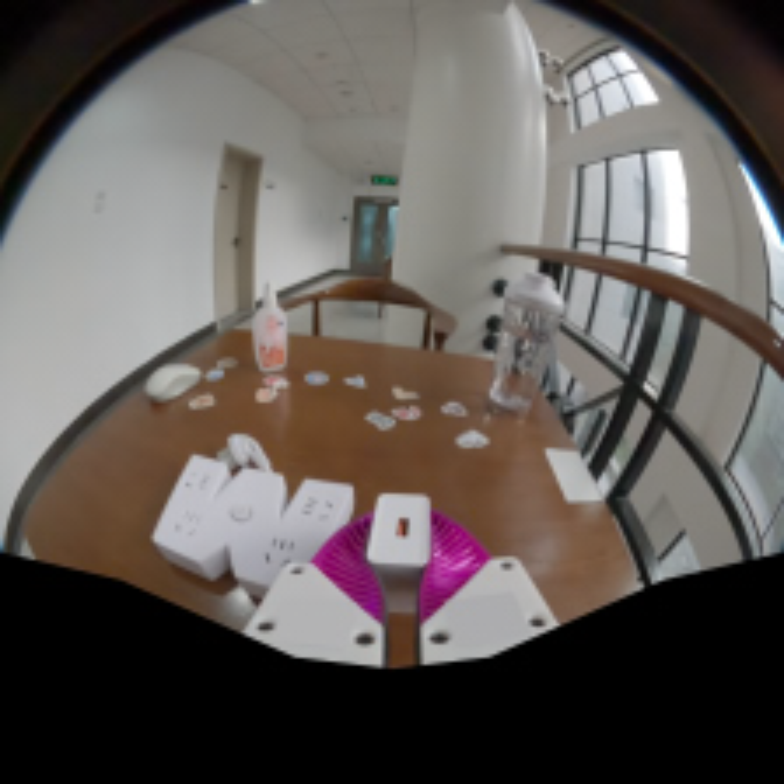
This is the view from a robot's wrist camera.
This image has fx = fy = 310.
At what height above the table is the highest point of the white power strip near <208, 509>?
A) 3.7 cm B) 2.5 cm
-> A
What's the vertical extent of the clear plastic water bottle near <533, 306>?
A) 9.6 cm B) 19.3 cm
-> B
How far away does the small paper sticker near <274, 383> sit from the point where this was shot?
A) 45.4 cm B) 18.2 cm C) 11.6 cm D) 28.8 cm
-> A
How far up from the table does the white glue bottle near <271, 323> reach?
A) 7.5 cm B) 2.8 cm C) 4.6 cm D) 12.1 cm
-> D
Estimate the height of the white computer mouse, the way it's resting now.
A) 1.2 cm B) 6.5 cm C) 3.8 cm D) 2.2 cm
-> C
